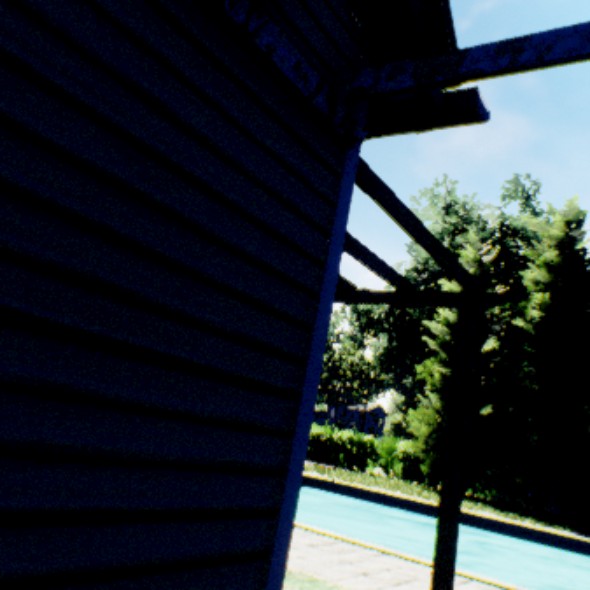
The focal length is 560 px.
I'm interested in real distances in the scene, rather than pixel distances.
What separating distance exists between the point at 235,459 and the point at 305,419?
48 centimetres

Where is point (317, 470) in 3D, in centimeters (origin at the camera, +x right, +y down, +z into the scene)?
(103, 708, 2388)

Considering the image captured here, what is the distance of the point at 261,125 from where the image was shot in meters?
2.43

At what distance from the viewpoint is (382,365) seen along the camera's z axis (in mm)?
51024

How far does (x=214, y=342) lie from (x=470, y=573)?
6867 mm

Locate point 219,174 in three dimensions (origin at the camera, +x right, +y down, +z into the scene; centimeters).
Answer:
(-30, -49, 223)

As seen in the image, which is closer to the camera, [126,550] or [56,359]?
[56,359]

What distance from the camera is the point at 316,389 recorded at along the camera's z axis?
2.82 metres

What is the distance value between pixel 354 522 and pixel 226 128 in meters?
18.8

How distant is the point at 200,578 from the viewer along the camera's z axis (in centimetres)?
224

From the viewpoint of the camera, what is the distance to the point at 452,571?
204 inches

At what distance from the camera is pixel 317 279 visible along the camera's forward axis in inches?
112

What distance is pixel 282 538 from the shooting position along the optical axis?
263 cm

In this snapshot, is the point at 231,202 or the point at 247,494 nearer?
the point at 231,202

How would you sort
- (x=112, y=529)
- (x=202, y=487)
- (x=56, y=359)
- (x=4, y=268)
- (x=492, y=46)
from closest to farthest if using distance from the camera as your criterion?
(x=4, y=268) → (x=56, y=359) → (x=112, y=529) → (x=202, y=487) → (x=492, y=46)

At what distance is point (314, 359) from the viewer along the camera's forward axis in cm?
280

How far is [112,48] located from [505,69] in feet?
5.38

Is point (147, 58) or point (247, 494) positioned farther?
point (247, 494)

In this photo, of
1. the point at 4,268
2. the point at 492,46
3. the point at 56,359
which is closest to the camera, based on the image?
the point at 4,268

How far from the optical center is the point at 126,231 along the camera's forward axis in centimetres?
188

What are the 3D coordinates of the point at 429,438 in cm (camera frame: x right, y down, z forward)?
(619, 638, 2581)

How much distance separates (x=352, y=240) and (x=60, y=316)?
12.6 feet

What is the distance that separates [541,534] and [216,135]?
17138mm
